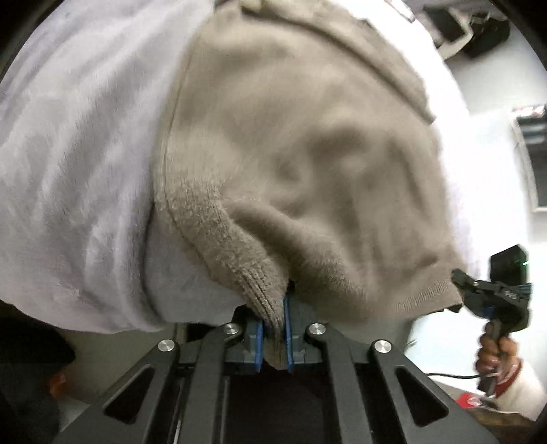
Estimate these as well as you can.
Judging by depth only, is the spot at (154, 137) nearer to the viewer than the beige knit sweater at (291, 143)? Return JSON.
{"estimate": true}

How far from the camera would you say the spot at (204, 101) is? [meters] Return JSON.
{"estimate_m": 0.093}

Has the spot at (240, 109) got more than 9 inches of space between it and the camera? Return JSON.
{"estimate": false}

